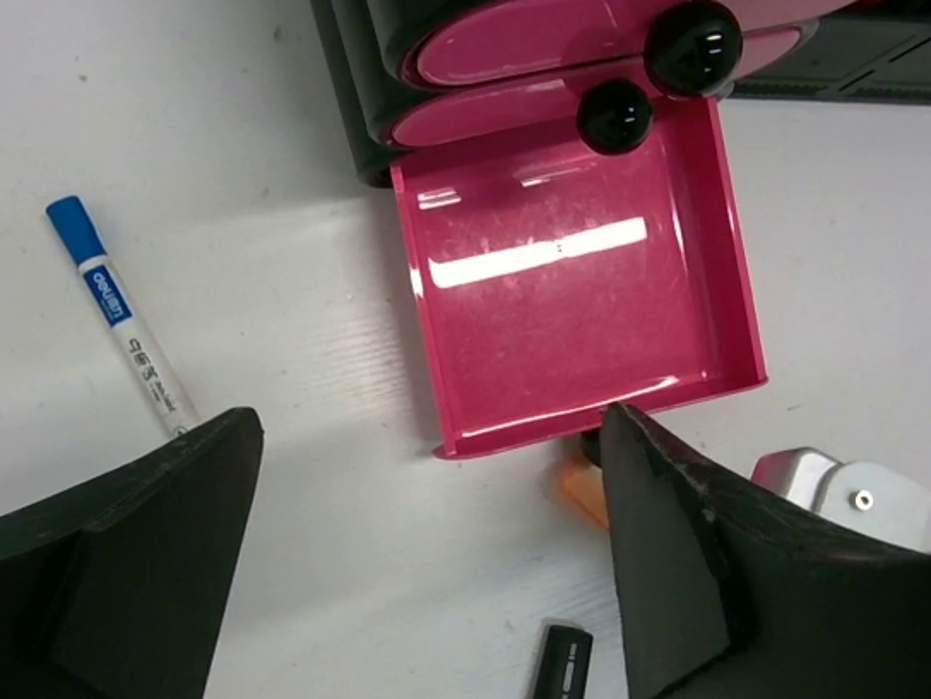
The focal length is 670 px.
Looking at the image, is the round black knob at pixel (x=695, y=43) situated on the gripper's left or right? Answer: Right.
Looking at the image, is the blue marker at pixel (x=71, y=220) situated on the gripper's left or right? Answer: Left.
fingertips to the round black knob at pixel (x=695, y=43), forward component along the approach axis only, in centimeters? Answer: About 12.1 centimeters.
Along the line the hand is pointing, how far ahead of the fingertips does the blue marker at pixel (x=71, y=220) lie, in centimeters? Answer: About 15.5 centimeters.
